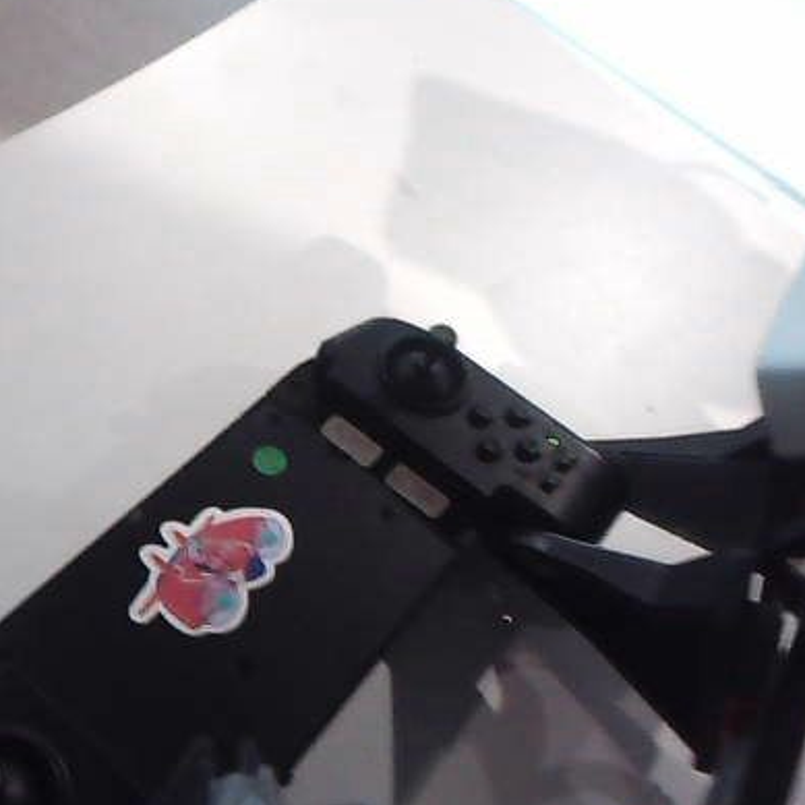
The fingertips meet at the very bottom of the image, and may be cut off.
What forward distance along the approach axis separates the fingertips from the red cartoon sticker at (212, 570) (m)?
0.144
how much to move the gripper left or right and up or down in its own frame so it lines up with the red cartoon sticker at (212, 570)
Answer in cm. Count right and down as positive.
-2.0, 9.1
